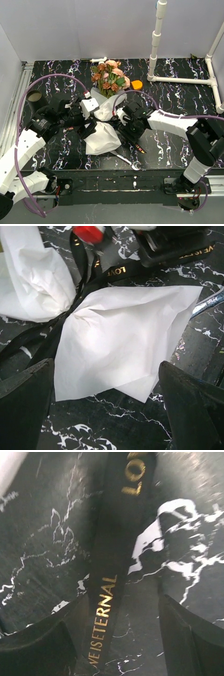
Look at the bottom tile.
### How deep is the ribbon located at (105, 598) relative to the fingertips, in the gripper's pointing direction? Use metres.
0.007 m ahead.

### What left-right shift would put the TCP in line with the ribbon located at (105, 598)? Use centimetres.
1.3 cm left or so.

